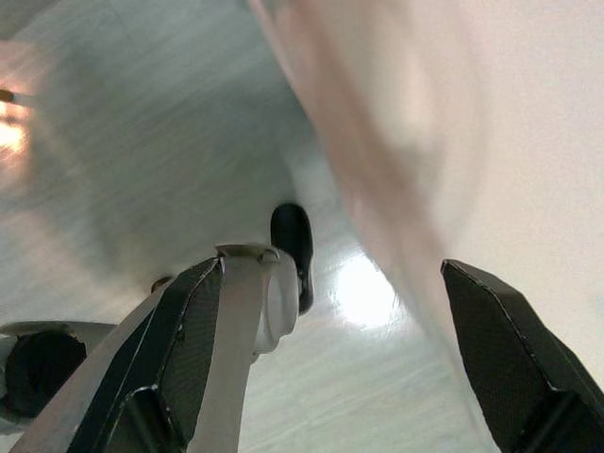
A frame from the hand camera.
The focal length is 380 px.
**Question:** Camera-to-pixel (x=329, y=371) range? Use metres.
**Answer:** 0.688

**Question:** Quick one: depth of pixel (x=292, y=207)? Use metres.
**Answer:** 0.656

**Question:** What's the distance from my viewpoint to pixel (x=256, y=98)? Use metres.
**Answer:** 0.647

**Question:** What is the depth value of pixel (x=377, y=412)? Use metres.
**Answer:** 0.685

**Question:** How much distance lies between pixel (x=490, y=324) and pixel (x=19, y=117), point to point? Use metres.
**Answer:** 0.857

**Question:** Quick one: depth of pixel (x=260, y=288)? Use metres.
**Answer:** 0.324

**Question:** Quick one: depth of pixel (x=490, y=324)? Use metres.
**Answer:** 0.087

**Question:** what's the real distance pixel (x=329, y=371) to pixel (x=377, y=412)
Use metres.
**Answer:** 0.113

